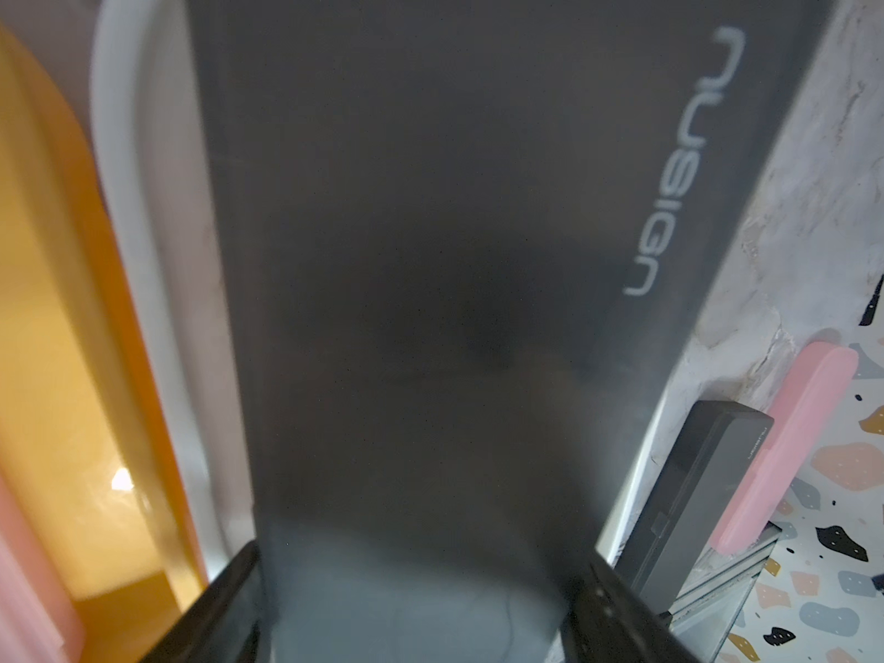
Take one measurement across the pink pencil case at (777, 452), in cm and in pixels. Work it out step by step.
True span ~ 21.3 cm
Edges: (722, 554), (836, 346)
Span in pixels = sqrt((836 - 722)**2 + (554 - 346)**2) = 237 px
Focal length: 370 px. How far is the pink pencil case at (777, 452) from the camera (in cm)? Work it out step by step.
Depth = focal length * true span / span in pixels = 370 * 21.3 / 237 = 33.3 cm
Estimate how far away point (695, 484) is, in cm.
27.9
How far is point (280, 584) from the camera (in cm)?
8.0
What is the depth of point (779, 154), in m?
0.221
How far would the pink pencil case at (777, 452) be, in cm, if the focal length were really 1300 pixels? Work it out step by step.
Depth = focal length * true span / span in pixels = 1300 * 21.3 / 237 = 116.8 cm
